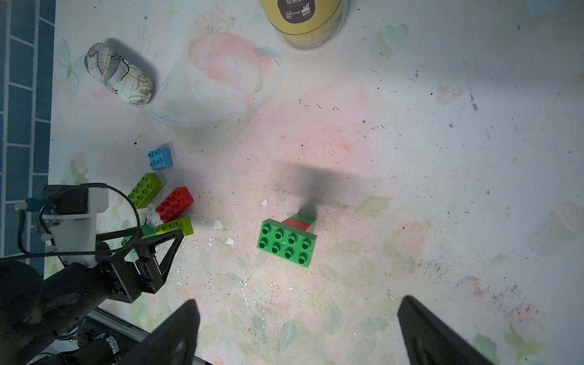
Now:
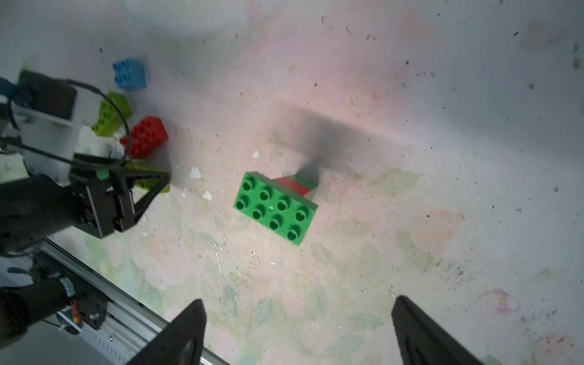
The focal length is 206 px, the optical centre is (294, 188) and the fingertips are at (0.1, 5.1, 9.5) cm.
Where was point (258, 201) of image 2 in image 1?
[274, 240]
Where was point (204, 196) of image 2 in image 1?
[227, 242]
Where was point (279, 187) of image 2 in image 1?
[287, 227]
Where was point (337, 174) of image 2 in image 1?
[329, 207]
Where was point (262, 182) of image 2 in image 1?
[275, 225]
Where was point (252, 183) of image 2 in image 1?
[269, 228]
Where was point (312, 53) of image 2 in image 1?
[296, 124]
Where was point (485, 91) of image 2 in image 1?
[421, 133]
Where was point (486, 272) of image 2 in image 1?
[457, 264]
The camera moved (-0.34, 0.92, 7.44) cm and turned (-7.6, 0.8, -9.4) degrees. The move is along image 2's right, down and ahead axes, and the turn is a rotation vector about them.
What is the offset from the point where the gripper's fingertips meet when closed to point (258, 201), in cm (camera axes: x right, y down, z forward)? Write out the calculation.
Match in image 1: (274, 240)
Lens distortion: small
Without the rotation = (274, 240) rotated by (7.6, -0.8, 9.4) degrees = (266, 208)
Shift in x = 266 - 258 = 8 px, too small to triangulate
Depth by eye ~ 16.5 cm
Right of the camera = (x - centre x) * depth / focal length = (258 - 294) * 16.5 / 206 = -2.9 cm
Down from the camera = (y - centre y) * depth / focal length = (201 - 188) * 16.5 / 206 = 1.0 cm
From the fingertips = (right, down, depth) - fingertips = (-2.9, 1.0, 16.5) - (0.1, 5.1, 9.5) = (-3.0, -4.1, 7.0) cm
Between the fingers? no
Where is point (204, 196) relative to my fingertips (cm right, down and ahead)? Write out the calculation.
Match in image 1: (227, 242)
Lens distortion: small
Without the rotation = (227, 242) rotated by (7.6, -0.8, 9.4) degrees = (220, 202)
Shift in x = 220 - 204 = 16 px
Pixels from centre = 220 - 294 = -74 px
Depth = (focal length * move right - pixels from centre * move ahead) / shift = (206 * (-0.34) - (-74) * 7.44) / 16 = (-70.04 - (-550.56)) / 16 = 480.52 / 16 = 30.0 cm
Right of the camera ~ -13.3 cm
Down from the camera ~ 1.1 cm
From the fingertips = (right, down, depth) - fingertips = (-13.3, 1.1, 30.0) - (0.1, 5.1, 9.5) = (-13.4, -4.0, 20.5) cm
Between the fingers? no
